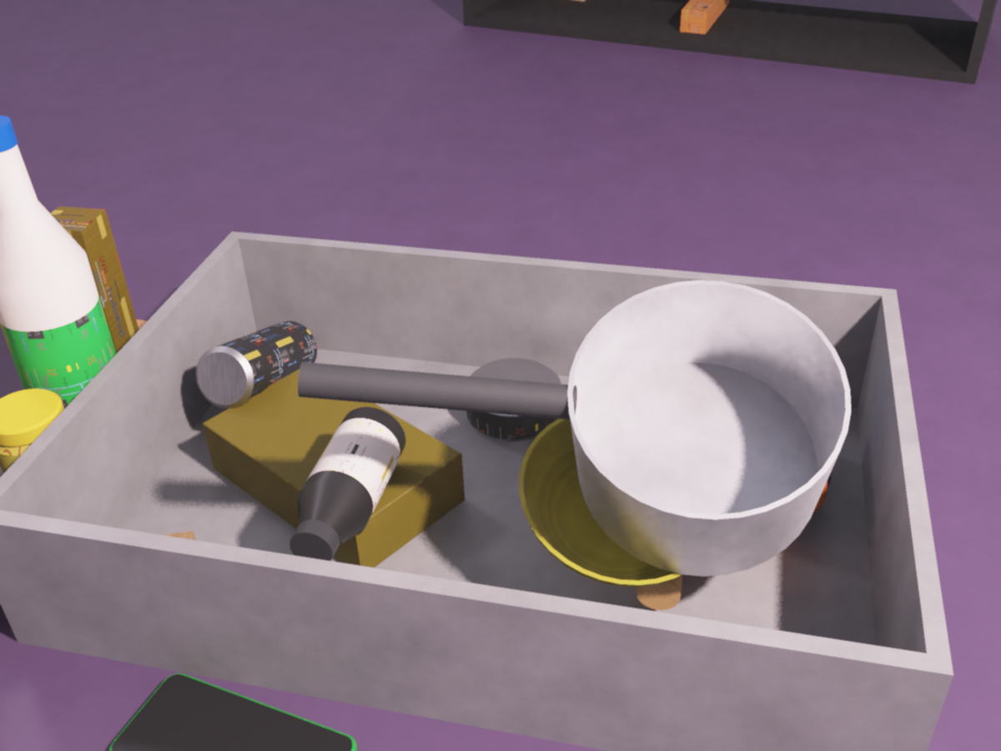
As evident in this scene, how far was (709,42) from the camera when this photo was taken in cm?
170.8

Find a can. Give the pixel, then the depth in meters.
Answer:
(254,363), 0.853 meters

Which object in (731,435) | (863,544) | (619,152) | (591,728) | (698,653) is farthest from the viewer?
(619,152)

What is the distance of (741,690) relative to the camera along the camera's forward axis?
1.916 ft

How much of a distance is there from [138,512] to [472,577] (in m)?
0.283

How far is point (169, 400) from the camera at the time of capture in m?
0.875

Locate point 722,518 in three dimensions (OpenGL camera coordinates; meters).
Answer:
(0.126, -0.081, -0.584)

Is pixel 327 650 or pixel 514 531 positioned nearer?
pixel 327 650

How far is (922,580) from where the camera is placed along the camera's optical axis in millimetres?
593

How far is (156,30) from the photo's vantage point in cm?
190.8

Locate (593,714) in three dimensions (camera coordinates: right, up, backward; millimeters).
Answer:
(57, -207, -627)

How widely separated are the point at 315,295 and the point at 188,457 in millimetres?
198

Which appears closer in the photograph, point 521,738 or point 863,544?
point 521,738

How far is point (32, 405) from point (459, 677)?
39.9cm

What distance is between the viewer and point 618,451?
0.715m

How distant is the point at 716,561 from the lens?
2.107ft

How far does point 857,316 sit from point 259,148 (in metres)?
0.903

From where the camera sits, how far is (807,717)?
1.916 ft
